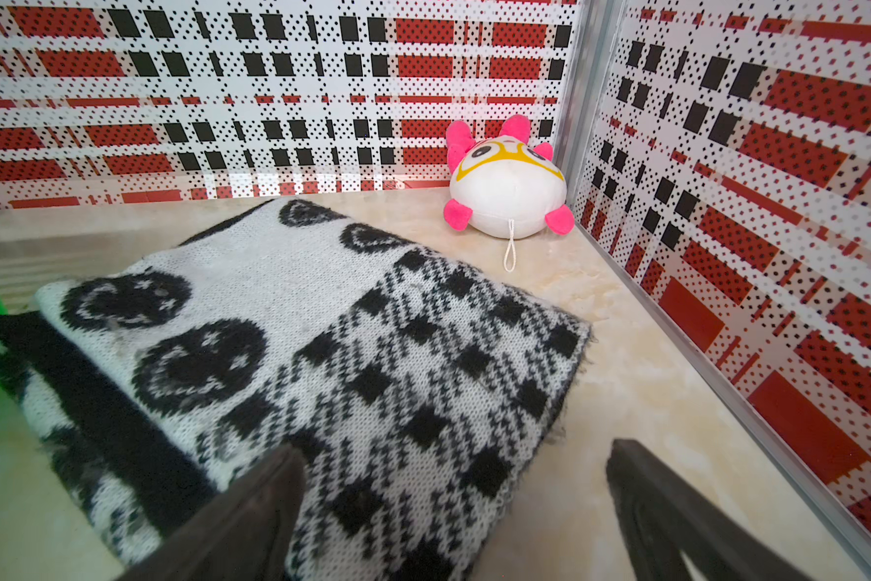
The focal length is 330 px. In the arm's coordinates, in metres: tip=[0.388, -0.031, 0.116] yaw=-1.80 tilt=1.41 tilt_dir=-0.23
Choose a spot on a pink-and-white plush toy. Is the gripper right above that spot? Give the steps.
Pink-and-white plush toy: pixel (506, 183)
Where the gripper would land: (447, 559)
Gap right in the image ≈ 0.055 m
Gap up in the image ≈ 0.274 m
Image right, in the arm's axes = (cos(yaw), sin(yaw)) = (cos(-1.80), sin(-1.80)) = (-0.227, -0.974)
Image up, in the arm's axes = (-sin(yaw), cos(yaw)) = (0.974, -0.227)
Move = gap right × image right + gap up × image up = 0.055 × (-0.227, -0.974) + 0.274 × (0.974, -0.227) = (0.254, -0.116) m
Goal = tip + move = (0.388, -0.031) + (0.254, -0.116) = (0.642, -0.147) m
Length of the move = √(0.254² + (-0.116)²) = 0.279 m
Lined up (within 0.02 m)? 0.279 ≥ 0.02, so no
